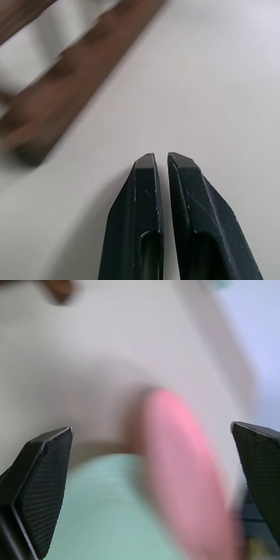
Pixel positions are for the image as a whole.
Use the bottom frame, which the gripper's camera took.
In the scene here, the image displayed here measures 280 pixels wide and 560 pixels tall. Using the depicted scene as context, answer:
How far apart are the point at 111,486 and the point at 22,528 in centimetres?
13.0

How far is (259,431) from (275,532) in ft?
0.11

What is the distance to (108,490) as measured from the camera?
0.18 meters

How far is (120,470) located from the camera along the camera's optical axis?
0.628 ft

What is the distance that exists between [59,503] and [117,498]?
0.366 feet

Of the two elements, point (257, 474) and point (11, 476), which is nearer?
point (11, 476)

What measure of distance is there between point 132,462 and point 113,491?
1.15 inches

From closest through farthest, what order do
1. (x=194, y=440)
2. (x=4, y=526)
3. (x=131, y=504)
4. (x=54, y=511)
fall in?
(x=4, y=526) < (x=54, y=511) < (x=131, y=504) < (x=194, y=440)

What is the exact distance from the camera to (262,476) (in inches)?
3.19

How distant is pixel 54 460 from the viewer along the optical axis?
77mm

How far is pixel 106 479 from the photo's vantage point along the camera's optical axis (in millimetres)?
180

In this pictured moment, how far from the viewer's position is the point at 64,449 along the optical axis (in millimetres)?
89

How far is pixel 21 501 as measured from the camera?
2.24 inches

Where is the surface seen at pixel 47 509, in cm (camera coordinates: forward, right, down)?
(7.1, -2.9, 2.8)

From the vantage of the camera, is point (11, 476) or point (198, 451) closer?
point (11, 476)

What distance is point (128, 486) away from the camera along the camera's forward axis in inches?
7.85

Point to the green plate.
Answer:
[103,513]

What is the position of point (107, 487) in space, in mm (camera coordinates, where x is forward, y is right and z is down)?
(182, -26, 54)
